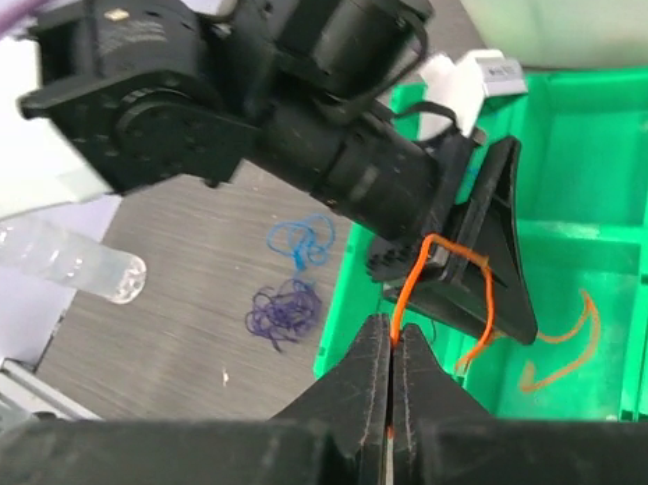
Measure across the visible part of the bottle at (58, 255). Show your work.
True size ~ 5.9 cm
Edges: (50, 280), (68, 230)
Apparent size = sqrt((68 - 50)**2 + (280 - 230)**2) = 53 px
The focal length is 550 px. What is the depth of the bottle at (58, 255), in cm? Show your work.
Depth = focal length * true size / apparent size = 550 * 5.9 / 53 = 61.2 cm
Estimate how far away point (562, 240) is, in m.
0.39
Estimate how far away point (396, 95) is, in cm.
51.0
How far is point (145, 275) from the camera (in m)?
0.69
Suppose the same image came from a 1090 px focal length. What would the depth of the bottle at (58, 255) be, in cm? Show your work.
Depth = focal length * true size / apparent size = 1090 * 5.9 / 53 = 121.3 cm
